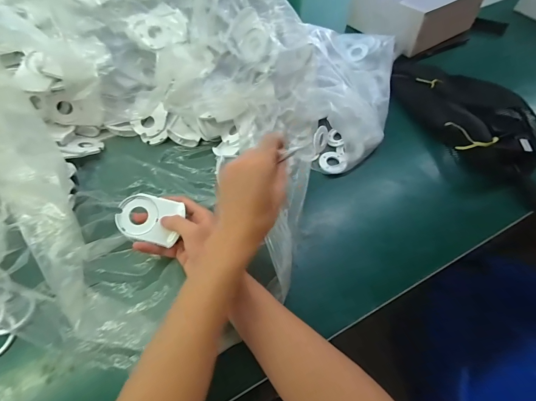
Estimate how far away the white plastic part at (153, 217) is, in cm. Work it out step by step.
Endpoints: (114, 219), (179, 235)
True size: about 8.5 cm
Size in pixels = sqrt((179 - 114)^2 + (235 - 219)^2) = 67 px
Focal length: about 290 px
Depth = focal length * true size / size in pixels = 290 * 8.5 / 67 = 36.8 cm
